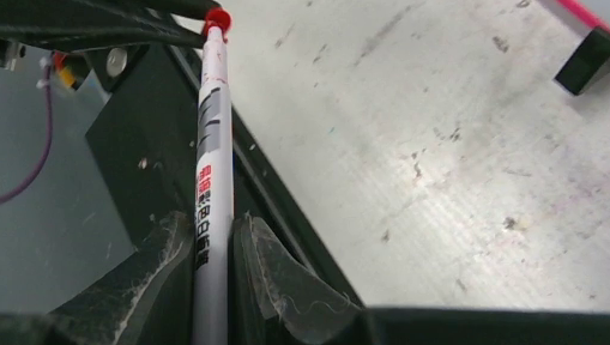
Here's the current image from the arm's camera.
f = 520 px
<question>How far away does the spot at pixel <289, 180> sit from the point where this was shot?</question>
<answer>From the viewpoint of this photo, the spot at pixel <289, 180> is 365 mm away.</answer>
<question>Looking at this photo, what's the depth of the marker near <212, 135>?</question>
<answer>The image puts the marker near <212, 135> at a depth of 148 mm.</answer>
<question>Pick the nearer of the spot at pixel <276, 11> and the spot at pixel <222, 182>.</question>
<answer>Looking at the spot at pixel <276, 11> and the spot at pixel <222, 182>, what sits nearer the lens is the spot at pixel <222, 182>.</answer>
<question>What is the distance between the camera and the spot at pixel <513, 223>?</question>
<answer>Relative to the camera, the spot at pixel <513, 223> sits at a depth of 288 mm.</answer>
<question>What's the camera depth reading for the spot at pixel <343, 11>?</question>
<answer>The z-distance from the camera to the spot at pixel <343, 11> is 351 mm.</answer>
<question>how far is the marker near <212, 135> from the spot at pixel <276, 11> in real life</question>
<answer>The marker near <212, 135> lies at a distance from the spot at pixel <276, 11> of about 257 mm.</answer>
